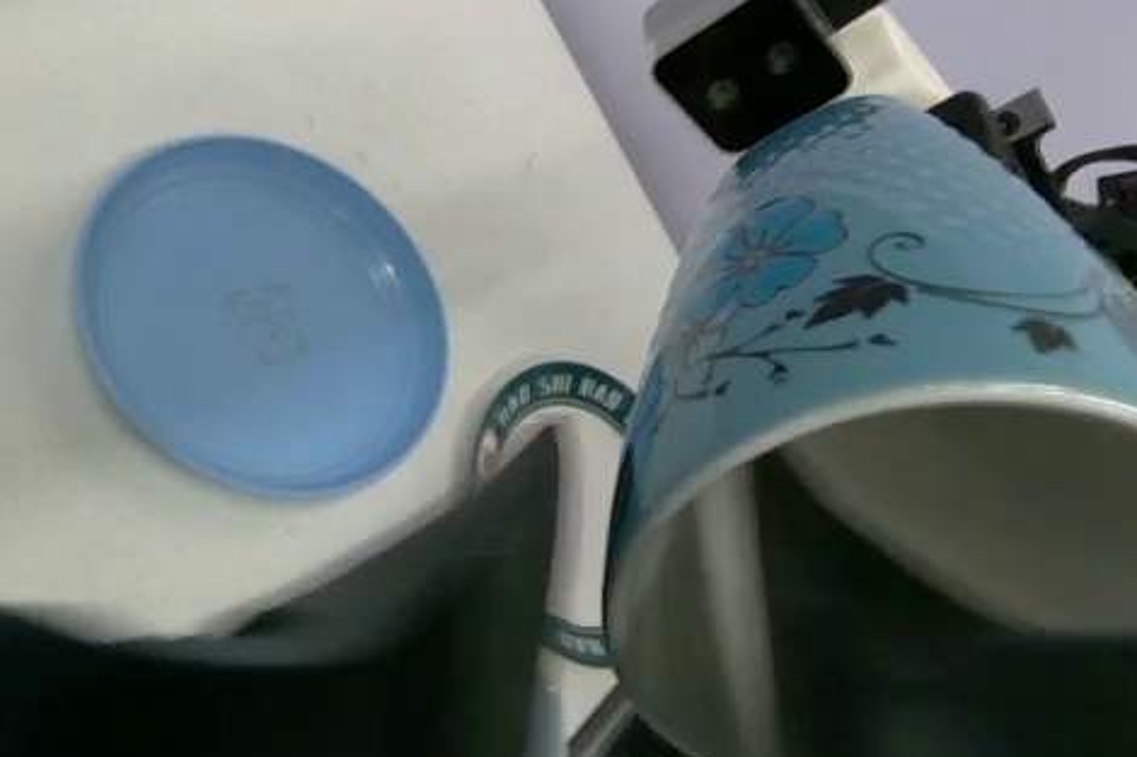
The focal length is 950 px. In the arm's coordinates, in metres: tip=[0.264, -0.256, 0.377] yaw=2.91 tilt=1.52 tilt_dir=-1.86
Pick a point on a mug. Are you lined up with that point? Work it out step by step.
Mug: pixel (891, 279)
Where the gripper would land if it went straight down: (655, 445)
Offset right in the image ≈ -0.014 m (as if seen from straight overhead; perspective puts the point's pixel right of the landing spot)
Offset up in the image ≈ -0.001 m
Image right, in the arm's axes = (cos(yaw), sin(yaw)) = (cos(2.91), sin(2.91)) = (-0.973, 0.230)
Image up, in the arm's axes = (-sin(yaw), cos(yaw)) = (-0.230, -0.973)
Move = offset right · image right + offset up · image up = -0.014 · (-0.973, 0.230) + (-0.001) · (-0.230, -0.973) = (0.014, -0.002) m
Goal = tip + move = (0.264, -0.256) + (0.014, -0.002) = (0.278, -0.258) m
Length of the move = √(0.014² + (-0.002)²) = 0.014 m
Lined up (within 0.02 m)? 0.014 < 0.02, so yes
